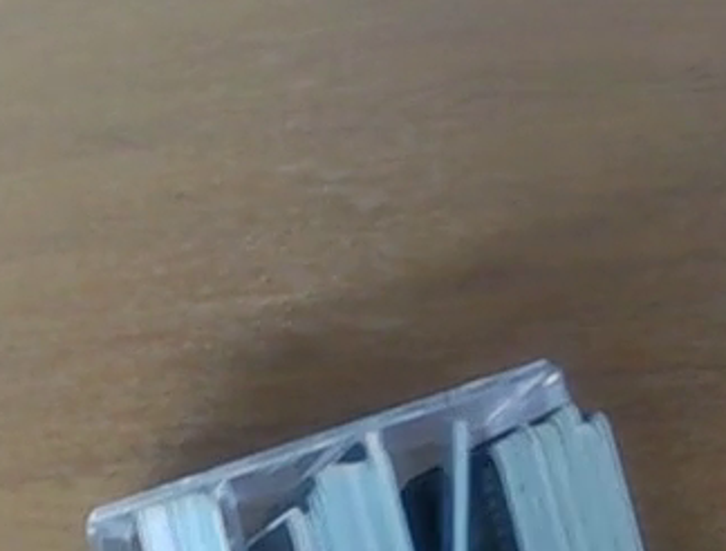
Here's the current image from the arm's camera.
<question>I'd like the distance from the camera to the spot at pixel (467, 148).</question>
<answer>Depth: 23.6cm.</answer>
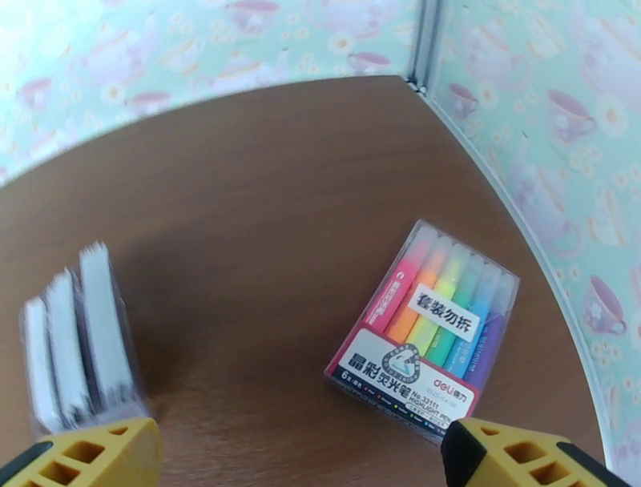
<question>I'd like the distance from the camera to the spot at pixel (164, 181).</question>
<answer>Depth: 29.7cm.</answer>
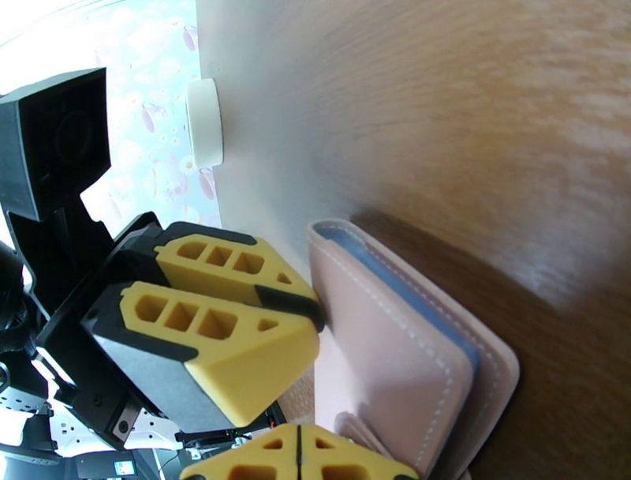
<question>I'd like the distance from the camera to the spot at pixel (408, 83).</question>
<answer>Depth: 6.1cm.</answer>
